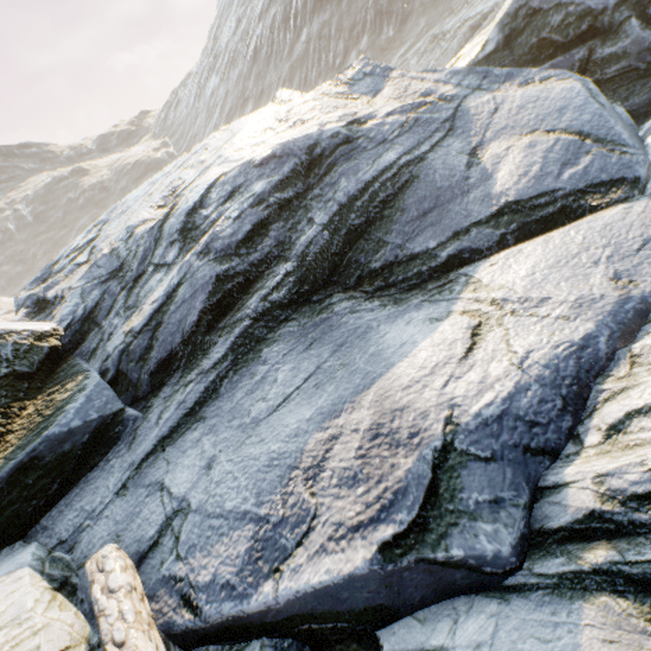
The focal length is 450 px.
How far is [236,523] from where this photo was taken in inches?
221

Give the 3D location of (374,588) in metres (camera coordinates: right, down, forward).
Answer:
(0.53, 2.89, 4.68)

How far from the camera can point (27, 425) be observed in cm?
821

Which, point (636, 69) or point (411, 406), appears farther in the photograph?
point (636, 69)

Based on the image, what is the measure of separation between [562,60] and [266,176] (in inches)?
416

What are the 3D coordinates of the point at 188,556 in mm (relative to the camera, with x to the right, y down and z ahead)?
(-1829, 3099, 5580)

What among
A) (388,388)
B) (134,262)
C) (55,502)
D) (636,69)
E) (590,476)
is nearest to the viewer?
(590,476)

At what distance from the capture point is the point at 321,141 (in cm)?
1119

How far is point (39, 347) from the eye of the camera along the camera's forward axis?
9949mm

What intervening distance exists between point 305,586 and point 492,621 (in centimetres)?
194

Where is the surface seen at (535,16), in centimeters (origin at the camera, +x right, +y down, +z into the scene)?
(670, -986, 1593)

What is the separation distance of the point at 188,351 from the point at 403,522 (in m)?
5.69

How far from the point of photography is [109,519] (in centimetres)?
684

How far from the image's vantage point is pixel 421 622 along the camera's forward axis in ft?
15.9

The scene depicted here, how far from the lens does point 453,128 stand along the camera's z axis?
1142 centimetres

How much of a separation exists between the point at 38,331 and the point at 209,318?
182 inches

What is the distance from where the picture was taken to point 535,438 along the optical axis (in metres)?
5.29

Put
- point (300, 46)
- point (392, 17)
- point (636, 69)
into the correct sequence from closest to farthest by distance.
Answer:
1. point (636, 69)
2. point (392, 17)
3. point (300, 46)

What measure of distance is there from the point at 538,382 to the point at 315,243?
5398 millimetres

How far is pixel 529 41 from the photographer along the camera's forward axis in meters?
16.3

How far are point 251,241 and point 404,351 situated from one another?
14.9 feet

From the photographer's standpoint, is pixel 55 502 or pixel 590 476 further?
pixel 55 502

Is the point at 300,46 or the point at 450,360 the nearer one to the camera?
the point at 450,360
